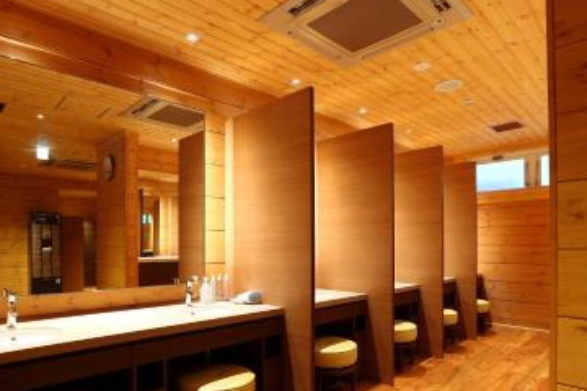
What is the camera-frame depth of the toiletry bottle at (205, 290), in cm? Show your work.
Edge pixels: (205, 276), (205, 304)
Physical size across the line of sight ≈ 21.7 cm
Apparent size = 304 − 276 = 28 px
Focal length ≈ 380 px
Depth = focal length × physical size ÷ apparent size = 380 × 21.7 ÷ 28 = 294.5 cm
